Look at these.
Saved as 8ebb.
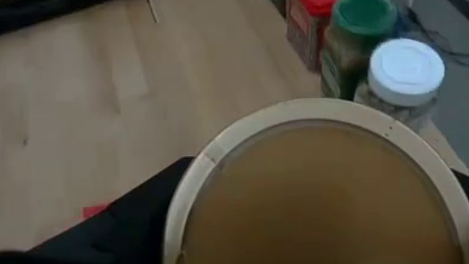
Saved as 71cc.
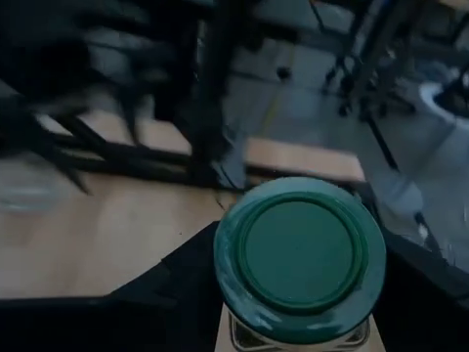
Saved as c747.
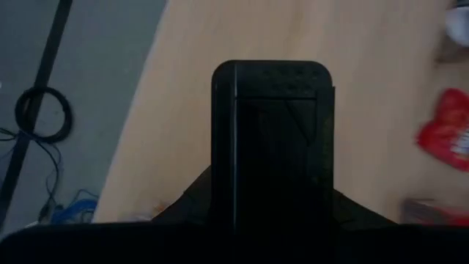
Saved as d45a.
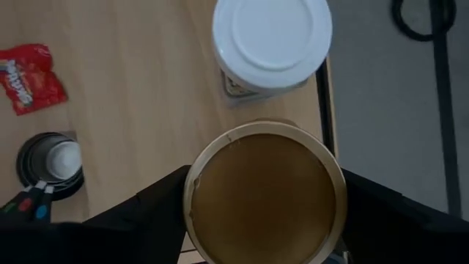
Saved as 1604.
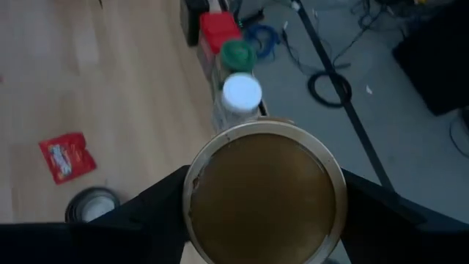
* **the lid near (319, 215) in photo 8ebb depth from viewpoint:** 7.6 cm.
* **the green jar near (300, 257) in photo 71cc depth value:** 7.6 cm.
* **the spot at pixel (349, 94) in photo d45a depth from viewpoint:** 114.3 cm.
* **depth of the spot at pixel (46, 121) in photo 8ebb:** 58.1 cm.
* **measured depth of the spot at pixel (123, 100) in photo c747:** 115.1 cm.
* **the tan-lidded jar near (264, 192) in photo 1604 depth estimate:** 8.3 cm.
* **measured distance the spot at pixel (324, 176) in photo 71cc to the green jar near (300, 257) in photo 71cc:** 66.5 cm.
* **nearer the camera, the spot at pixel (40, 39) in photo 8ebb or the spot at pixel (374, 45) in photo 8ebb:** The spot at pixel (374, 45) in photo 8ebb.
